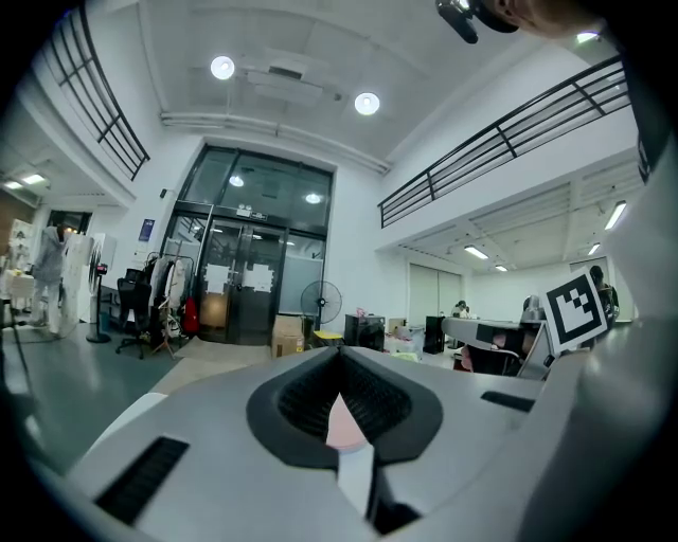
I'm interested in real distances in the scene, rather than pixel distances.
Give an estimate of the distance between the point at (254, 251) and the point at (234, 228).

0.74 m

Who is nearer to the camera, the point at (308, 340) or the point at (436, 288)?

the point at (308, 340)

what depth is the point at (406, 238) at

3.42 m

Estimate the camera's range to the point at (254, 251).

3.39 m

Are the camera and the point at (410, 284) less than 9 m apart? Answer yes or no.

yes

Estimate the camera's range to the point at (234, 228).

3.26 m

